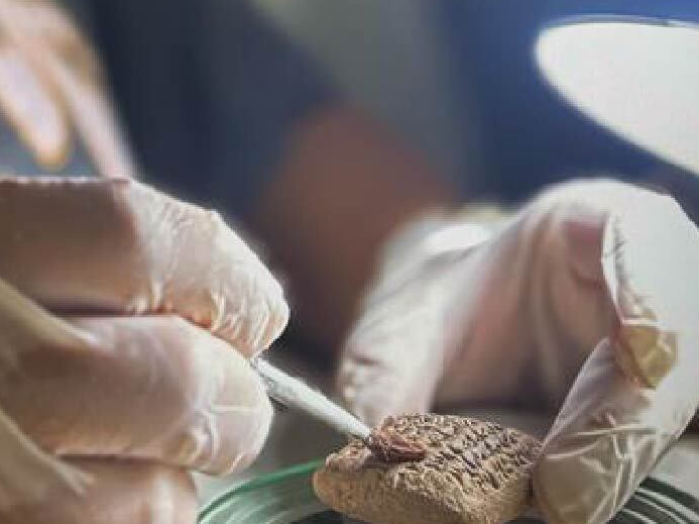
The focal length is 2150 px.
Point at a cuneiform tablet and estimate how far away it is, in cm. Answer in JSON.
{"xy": [434, 481], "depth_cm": 39.2}
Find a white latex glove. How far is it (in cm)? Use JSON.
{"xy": [602, 349], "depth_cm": 39.5}
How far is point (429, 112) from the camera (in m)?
0.46
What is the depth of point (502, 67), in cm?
43.6
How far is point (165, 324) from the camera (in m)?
0.37
